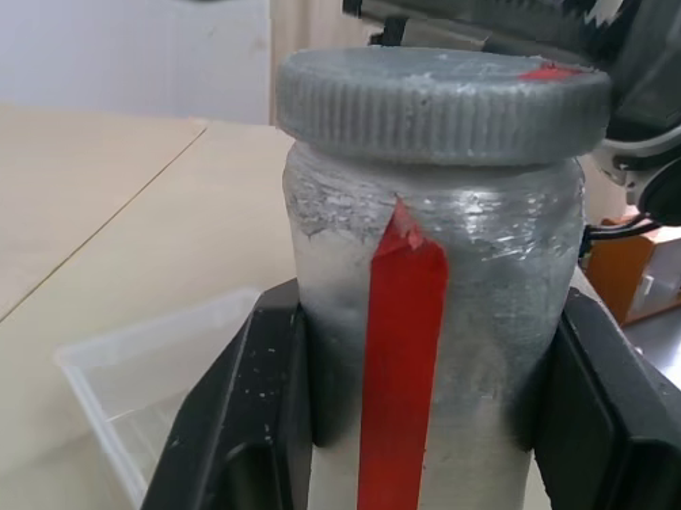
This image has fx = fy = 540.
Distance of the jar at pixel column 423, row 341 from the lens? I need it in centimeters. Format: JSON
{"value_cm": 6.5}
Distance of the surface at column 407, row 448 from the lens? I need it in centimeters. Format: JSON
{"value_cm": 7.2}
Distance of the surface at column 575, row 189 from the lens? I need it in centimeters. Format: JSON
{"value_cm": 6.9}
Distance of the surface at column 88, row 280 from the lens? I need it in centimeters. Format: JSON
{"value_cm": 34.3}
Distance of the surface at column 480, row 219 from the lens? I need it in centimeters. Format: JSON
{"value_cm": 6.2}
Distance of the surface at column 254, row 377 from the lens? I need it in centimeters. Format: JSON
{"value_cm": 6.8}
